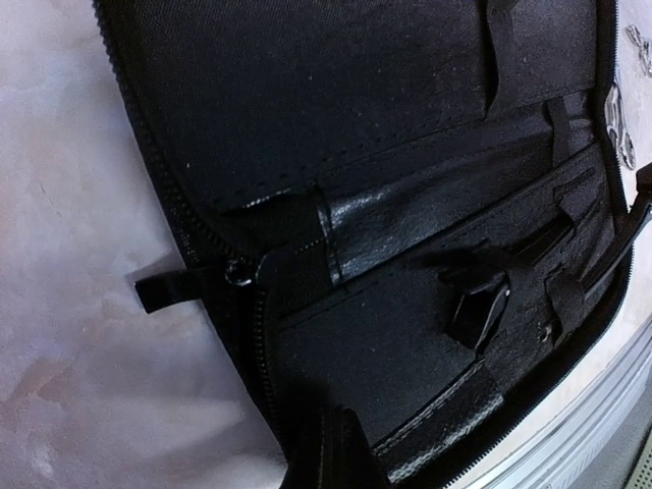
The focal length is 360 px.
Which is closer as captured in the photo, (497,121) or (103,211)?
(103,211)

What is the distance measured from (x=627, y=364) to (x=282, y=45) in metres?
0.389

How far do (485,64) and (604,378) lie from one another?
0.276 metres

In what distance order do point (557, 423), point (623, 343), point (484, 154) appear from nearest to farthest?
point (484, 154) → point (557, 423) → point (623, 343)

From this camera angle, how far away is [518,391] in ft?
0.438

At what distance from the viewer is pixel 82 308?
74mm

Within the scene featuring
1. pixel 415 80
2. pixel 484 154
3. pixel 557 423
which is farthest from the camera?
pixel 557 423

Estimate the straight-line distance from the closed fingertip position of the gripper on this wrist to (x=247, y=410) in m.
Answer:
0.025

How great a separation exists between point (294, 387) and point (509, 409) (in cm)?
9.9

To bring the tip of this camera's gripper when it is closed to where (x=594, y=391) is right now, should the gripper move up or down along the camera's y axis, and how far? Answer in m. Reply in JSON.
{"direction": "down", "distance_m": 0.066}

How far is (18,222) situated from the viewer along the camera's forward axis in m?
0.065

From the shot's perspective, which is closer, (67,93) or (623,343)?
(67,93)

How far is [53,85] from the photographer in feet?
0.211

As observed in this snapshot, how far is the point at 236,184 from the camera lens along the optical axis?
75 mm

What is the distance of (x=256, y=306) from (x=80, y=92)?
0.069 meters

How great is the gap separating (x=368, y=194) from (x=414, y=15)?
52 millimetres

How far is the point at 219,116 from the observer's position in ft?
0.227

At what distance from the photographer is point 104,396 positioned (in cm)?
7.7

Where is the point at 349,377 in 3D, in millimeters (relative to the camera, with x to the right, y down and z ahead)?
(7, 38, 99)

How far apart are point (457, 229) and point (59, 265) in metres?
0.113

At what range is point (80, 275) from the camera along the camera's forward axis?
0.073m

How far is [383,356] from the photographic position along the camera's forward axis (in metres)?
0.103

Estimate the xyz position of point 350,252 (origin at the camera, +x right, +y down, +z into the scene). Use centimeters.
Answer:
(0.6, 0.2, 9.2)

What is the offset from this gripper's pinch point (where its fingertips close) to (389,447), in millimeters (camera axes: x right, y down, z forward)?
(21, 20, 16)

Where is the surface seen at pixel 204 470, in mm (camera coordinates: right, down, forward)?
(-37, 69, 91)

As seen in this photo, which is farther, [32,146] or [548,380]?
[548,380]

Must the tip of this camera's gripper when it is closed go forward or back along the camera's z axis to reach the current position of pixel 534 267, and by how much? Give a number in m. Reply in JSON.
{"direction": "forward", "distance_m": 0.023}
